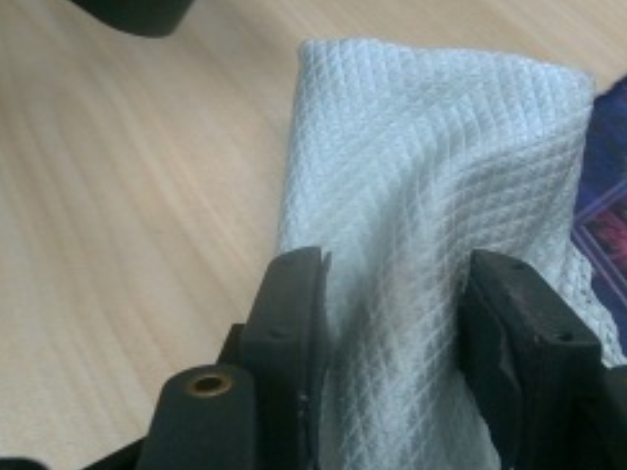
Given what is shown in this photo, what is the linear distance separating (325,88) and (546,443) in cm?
8.4

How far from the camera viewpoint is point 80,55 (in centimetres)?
17.2

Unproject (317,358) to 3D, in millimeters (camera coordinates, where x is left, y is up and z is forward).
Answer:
(-1, -18, 79)

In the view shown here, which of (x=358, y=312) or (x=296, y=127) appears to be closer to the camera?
(x=358, y=312)

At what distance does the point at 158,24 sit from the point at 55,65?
0.264ft

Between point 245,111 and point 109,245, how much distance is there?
0.052 metres

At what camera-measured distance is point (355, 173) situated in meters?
0.109

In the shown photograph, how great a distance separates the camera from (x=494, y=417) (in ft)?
0.254

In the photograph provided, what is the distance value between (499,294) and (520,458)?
0.023 metres

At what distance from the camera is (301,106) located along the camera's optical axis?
124mm

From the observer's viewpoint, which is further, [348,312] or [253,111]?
[253,111]

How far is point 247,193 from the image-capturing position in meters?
0.145

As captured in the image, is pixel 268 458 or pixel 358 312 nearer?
pixel 268 458

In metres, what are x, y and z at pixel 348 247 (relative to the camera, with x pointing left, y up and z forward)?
(-0.006, -0.002, 0.099)

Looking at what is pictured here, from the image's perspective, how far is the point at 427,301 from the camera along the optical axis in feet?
0.294

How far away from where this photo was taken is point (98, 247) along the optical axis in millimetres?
140

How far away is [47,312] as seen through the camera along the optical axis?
5.21 inches
